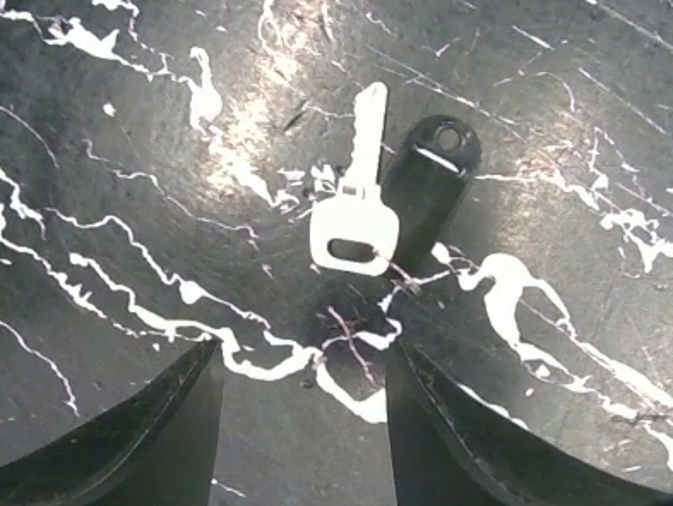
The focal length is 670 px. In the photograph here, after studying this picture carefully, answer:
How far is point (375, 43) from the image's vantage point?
0.19 metres

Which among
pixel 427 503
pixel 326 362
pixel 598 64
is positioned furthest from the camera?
pixel 326 362

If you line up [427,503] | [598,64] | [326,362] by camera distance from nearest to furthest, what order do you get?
[427,503] < [598,64] < [326,362]

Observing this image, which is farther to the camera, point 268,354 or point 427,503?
point 268,354

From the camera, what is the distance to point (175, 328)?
8.17 inches

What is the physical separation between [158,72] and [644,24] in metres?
0.13

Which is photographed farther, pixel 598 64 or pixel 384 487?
pixel 384 487

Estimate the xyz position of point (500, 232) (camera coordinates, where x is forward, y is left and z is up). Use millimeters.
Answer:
(190, -46, 6)

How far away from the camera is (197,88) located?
195mm

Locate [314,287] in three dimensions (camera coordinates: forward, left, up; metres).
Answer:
(0.199, 0.007, -0.010)

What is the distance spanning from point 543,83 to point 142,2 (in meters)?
0.12

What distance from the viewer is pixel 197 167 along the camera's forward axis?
0.20 metres

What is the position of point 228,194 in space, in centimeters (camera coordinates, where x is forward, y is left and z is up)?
(19.8, 3.2, 1.7)

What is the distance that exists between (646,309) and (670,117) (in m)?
0.05

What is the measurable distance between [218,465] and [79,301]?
6.9cm

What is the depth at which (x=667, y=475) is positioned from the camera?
194 millimetres

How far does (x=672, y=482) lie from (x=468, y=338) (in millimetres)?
71

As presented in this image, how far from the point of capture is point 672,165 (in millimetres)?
181

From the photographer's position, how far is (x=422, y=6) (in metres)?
0.18

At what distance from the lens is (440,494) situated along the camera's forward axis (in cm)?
8.9

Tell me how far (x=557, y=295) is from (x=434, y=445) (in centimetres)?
11.1

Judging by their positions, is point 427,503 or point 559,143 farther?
point 559,143

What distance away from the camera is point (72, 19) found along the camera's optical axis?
0.20 meters
